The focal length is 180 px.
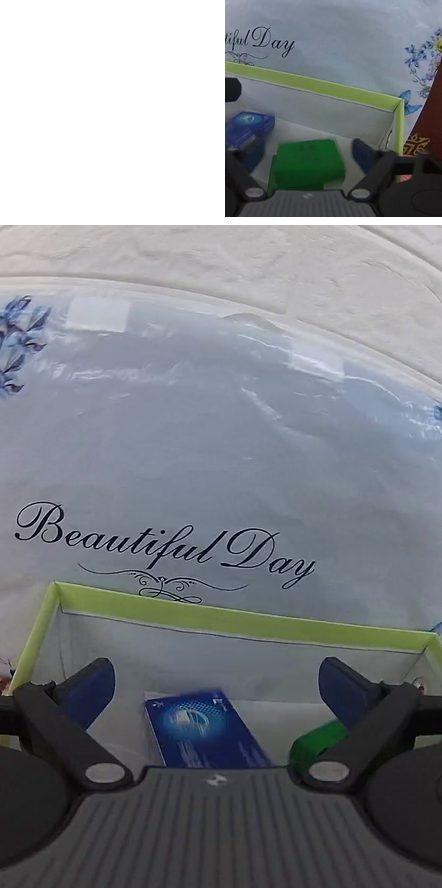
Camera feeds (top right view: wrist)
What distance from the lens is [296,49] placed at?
0.183 meters

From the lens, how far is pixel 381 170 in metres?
0.077

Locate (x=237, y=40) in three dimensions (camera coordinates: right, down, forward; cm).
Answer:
(-11.7, -8.5, 19.0)

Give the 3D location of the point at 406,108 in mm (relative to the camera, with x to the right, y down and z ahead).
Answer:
(84, 2, 196)

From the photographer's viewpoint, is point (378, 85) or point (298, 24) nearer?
point (298, 24)

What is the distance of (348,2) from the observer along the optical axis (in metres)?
0.140

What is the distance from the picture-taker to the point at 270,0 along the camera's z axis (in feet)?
0.495

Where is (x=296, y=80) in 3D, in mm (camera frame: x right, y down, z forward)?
(-42, -32, 202)

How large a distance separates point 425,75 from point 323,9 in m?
0.120

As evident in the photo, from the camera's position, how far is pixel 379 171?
77 mm

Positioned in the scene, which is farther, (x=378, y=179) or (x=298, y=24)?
(x=298, y=24)

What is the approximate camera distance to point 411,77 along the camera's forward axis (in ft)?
0.565

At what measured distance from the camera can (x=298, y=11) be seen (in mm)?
154

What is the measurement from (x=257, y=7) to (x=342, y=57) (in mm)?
106

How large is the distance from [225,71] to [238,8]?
10.2 centimetres

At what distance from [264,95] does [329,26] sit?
130 millimetres

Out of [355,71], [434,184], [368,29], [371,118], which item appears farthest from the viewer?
[371,118]

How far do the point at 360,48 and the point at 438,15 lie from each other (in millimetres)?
84

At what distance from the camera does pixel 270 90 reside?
0.223m

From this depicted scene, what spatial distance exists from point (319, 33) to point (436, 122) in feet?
0.563

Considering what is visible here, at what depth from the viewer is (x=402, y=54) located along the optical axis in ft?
0.525

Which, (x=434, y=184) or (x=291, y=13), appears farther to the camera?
(x=291, y=13)

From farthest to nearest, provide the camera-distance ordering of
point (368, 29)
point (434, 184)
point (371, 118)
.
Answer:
point (371, 118) → point (368, 29) → point (434, 184)
